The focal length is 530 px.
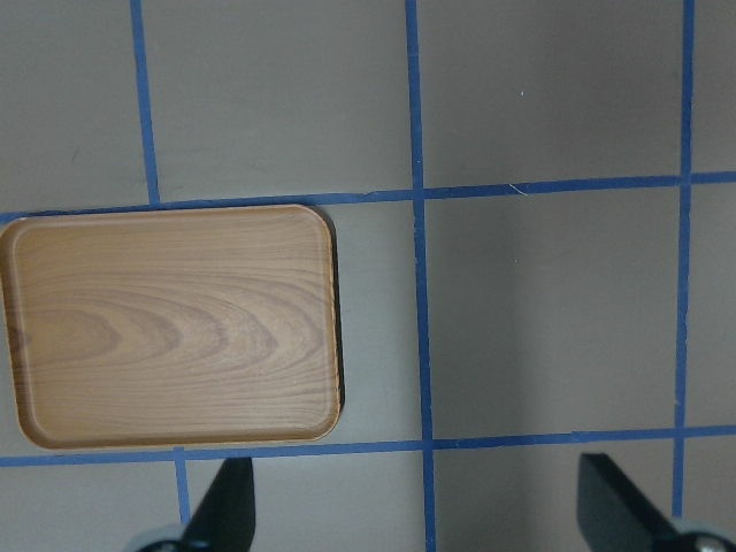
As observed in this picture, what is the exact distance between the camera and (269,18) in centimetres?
47.5

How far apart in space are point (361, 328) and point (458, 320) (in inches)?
3.62

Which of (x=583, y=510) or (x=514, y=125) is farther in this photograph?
(x=514, y=125)

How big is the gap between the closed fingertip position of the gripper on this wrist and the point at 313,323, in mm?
352

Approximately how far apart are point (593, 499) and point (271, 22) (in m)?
0.47

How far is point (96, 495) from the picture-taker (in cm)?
53.2

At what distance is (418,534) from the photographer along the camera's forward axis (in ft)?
1.75

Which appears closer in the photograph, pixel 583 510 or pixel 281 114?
pixel 583 510

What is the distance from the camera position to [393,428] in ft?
1.70

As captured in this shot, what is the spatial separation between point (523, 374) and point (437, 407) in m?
0.09

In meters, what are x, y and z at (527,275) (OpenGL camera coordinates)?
(0.146, 0.003, -0.499)

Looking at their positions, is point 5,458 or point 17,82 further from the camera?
point 5,458

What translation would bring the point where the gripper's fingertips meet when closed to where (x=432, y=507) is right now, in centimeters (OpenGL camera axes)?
(4.9, -17.0, -36.9)

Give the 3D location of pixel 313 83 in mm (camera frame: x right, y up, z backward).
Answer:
(-52, 176, -481)

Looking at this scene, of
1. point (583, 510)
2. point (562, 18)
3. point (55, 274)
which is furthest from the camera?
point (55, 274)

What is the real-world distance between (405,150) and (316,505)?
35.6cm

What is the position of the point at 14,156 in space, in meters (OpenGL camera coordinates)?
(-0.331, 0.113, -0.493)

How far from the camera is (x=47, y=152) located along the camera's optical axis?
492 millimetres

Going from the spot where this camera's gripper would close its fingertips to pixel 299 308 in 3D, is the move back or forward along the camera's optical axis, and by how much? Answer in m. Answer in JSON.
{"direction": "forward", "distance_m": 0.344}

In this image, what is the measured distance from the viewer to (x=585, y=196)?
0.49 m

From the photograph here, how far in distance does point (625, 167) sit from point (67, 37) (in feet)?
1.70

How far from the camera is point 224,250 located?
50.0cm

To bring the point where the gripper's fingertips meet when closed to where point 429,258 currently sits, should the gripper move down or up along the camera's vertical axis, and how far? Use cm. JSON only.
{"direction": "up", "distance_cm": 7.6}

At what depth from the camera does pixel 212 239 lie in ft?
1.64

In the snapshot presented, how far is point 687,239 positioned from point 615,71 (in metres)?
0.17

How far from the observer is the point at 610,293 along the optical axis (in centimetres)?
50.0

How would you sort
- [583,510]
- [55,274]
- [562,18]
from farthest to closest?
[55,274] → [562,18] → [583,510]
